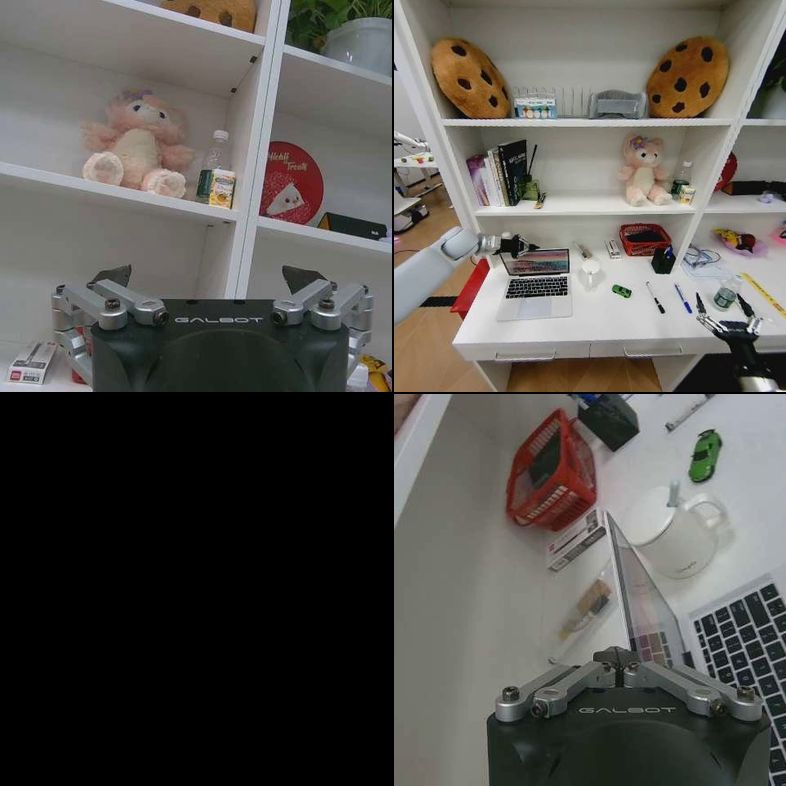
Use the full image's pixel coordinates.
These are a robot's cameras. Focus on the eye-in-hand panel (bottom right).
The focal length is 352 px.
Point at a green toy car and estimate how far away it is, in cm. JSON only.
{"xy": [705, 454], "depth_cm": 51.8}
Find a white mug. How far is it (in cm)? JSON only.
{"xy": [676, 540], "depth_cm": 41.5}
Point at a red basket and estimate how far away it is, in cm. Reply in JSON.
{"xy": [552, 482], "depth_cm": 63.8}
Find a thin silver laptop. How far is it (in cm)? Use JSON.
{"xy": [775, 652], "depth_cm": 34.5}
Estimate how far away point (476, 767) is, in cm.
45.3
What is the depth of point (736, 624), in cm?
38.6
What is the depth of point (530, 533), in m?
0.763
